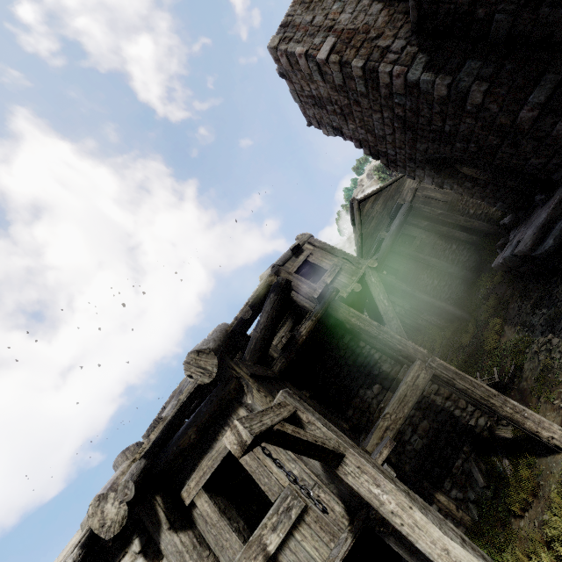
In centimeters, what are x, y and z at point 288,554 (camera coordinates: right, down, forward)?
(10, 369, 379)

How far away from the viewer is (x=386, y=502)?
270 centimetres

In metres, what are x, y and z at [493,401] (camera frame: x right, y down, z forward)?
(4.25, 2.42, 5.63)

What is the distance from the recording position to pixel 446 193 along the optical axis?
1773 centimetres

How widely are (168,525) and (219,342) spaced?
2.82 m

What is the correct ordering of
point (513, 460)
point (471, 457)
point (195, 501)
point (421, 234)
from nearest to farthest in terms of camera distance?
point (195, 501)
point (513, 460)
point (471, 457)
point (421, 234)

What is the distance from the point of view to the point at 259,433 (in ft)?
7.10

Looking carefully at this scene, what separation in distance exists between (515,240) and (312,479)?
10.3m

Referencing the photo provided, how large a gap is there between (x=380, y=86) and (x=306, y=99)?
383cm

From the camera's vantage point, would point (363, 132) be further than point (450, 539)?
Yes

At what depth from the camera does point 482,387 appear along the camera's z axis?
5805mm

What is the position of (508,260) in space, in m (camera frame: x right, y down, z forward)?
(7.55, -0.68, 9.30)

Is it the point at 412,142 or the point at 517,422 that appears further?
the point at 412,142

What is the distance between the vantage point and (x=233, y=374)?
4.89 meters

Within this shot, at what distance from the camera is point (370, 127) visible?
429 inches

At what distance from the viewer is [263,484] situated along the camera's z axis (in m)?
4.15

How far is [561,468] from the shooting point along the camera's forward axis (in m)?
5.02

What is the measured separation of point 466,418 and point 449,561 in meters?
6.27

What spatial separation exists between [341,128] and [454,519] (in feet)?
44.6

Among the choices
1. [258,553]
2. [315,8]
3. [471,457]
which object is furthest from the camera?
[315,8]

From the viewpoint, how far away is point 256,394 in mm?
4656

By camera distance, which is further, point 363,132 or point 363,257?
point 363,257

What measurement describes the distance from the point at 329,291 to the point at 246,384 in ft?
11.7
